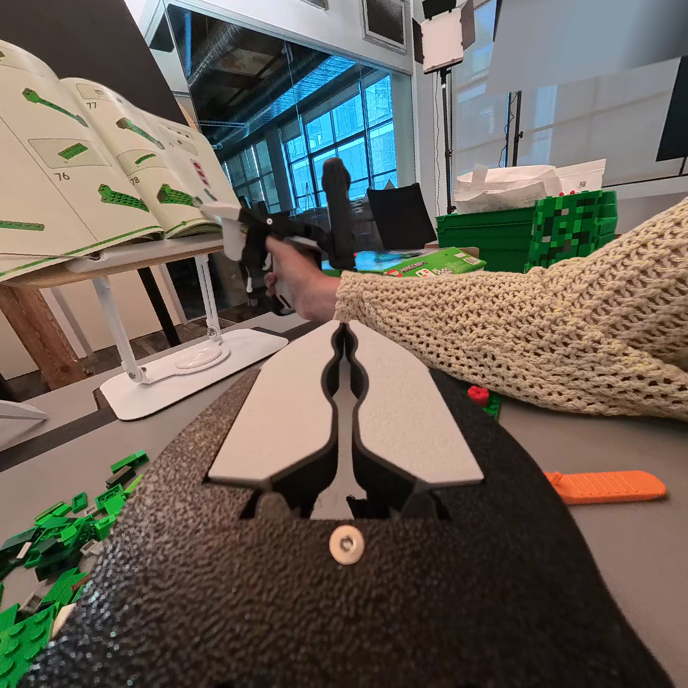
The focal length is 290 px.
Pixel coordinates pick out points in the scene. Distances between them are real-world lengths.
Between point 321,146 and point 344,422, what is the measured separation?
5.855m

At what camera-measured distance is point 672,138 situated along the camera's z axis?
1832 millimetres

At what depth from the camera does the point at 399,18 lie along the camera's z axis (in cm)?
327.3

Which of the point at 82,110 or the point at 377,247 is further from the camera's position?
the point at 377,247

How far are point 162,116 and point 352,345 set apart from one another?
49.1 cm

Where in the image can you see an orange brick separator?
[603, 486]

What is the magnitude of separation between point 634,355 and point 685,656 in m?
0.158

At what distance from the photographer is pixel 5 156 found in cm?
22.7

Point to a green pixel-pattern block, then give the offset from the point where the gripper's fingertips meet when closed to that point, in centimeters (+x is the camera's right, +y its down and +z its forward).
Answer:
(573, 223), offset (30.5, -15.1, 24.1)

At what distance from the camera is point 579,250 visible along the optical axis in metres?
0.396

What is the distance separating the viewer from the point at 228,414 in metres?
0.079

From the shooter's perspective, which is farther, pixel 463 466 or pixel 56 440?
pixel 56 440

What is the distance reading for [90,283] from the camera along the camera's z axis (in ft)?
9.587

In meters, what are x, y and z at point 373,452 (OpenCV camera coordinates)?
(0.007, 0.026, 0.070)

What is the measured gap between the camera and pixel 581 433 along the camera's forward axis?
0.668ft

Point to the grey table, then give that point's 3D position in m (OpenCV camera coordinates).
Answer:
(614, 540), at (0.132, 0.096, 0.141)

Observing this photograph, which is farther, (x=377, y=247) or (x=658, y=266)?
(x=377, y=247)

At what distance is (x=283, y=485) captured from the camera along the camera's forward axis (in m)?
0.064

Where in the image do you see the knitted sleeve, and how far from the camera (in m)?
(521, 335), 0.230 m

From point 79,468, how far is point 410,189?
1.757 m

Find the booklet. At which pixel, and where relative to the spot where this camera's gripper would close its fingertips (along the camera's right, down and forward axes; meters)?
[93,167], offset (-0.234, -0.154, 0.124)

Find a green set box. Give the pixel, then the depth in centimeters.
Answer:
(428, 266), 49.6 centimeters

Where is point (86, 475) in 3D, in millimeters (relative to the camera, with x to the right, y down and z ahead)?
(-215, 110, 241)
